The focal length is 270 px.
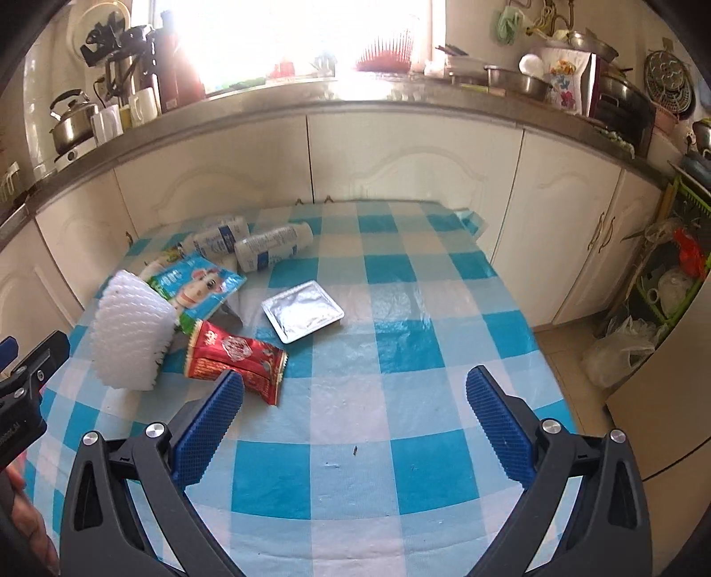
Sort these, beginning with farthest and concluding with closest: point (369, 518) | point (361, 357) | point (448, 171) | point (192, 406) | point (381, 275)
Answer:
point (448, 171) > point (381, 275) > point (361, 357) > point (369, 518) > point (192, 406)

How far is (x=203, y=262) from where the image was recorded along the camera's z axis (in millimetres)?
258

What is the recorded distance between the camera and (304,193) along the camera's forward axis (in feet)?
1.492

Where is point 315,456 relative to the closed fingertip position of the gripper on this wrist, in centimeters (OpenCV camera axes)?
(-3.0, 7.4, 3.3)

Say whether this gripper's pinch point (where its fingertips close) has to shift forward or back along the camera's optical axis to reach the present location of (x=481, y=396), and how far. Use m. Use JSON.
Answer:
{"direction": "back", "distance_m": 0.034}

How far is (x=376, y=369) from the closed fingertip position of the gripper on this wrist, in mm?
92

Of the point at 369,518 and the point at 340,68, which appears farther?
the point at 340,68

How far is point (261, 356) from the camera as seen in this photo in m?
0.207

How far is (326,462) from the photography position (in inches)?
6.27

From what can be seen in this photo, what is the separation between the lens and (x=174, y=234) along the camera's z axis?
1.339 feet

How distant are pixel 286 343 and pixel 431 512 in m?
0.181

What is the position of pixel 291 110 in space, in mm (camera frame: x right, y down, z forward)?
(-103, -287, 349)

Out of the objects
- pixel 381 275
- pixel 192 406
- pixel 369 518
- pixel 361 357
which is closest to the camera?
pixel 192 406

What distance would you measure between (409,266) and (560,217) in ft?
1.681

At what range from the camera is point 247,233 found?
1.041 feet

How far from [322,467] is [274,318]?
141 millimetres

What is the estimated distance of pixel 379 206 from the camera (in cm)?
45.1

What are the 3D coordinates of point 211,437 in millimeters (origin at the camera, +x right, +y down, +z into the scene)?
(-51, 50, 77)

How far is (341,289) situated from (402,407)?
14.4cm

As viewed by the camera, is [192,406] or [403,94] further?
[403,94]

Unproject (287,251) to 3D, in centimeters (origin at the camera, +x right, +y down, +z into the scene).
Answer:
(-8.3, -5.1, 31.6)

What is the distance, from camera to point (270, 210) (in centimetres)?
44.6

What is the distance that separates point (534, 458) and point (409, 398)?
0.474ft

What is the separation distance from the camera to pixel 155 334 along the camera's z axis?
6.68 inches

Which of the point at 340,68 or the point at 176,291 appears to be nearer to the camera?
the point at 176,291

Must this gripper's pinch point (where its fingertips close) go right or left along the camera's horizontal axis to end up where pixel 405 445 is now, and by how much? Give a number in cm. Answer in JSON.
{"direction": "right", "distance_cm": 3.2}

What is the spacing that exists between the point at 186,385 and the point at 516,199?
63.8cm
